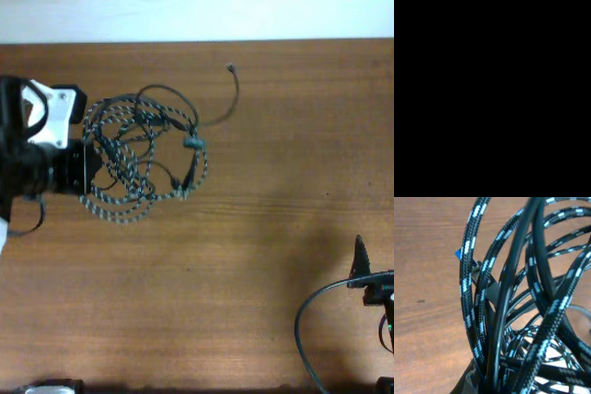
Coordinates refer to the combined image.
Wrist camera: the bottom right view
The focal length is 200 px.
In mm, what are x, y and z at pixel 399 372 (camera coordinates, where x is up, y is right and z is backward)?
(-129, -156, -330)

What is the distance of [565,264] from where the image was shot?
0.45 m

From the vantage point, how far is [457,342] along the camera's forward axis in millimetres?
362

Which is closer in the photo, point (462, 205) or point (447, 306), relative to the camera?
point (447, 306)

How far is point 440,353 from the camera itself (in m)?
0.35

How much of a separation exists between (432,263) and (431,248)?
0.03 metres

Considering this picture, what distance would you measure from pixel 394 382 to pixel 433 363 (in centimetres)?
6.7

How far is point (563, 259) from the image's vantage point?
44.7 centimetres

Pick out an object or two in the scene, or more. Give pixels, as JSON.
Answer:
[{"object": "braided cable", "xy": [467, 276]}, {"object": "black cable", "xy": [516, 264]}]

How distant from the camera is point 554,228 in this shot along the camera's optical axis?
450mm

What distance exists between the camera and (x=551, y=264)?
0.44 metres

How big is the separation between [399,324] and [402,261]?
0.11 meters

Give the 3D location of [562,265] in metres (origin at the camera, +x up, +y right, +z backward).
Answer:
(0.069, 0.161, -0.445)

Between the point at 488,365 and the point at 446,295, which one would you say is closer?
the point at 488,365

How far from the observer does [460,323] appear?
0.37 m

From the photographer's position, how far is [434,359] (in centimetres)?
34.8

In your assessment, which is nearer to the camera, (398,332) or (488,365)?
(488,365)

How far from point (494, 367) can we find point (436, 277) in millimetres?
311
